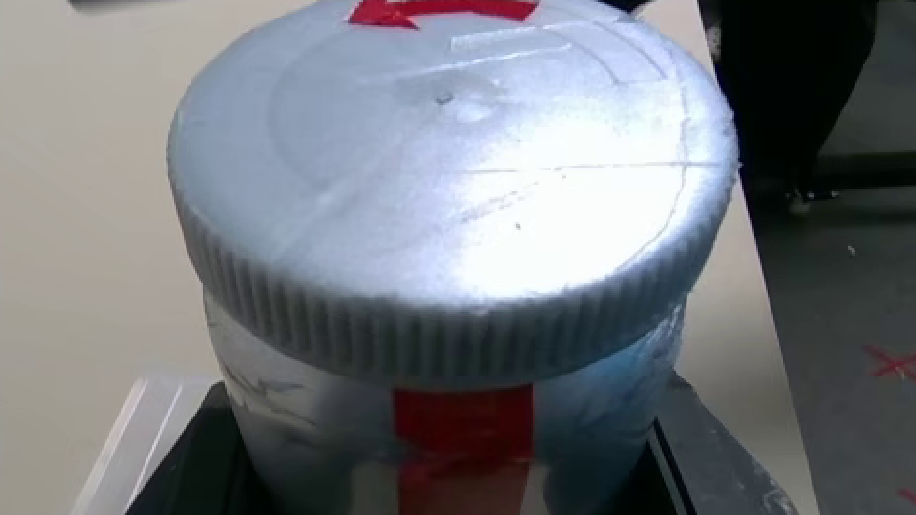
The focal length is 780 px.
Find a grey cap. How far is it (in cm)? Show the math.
Pixel: (446, 184)
Edges: (172, 184), (731, 184)
Span in the image = 731 − 172 = 559 px
True span ≈ 4.9 cm
Depth = focal length × true span ÷ span in the image = 780 × 4.9 ÷ 559 = 6.8 cm
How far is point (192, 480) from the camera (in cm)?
9.1
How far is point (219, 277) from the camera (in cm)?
6.9
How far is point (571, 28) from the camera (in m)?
0.08
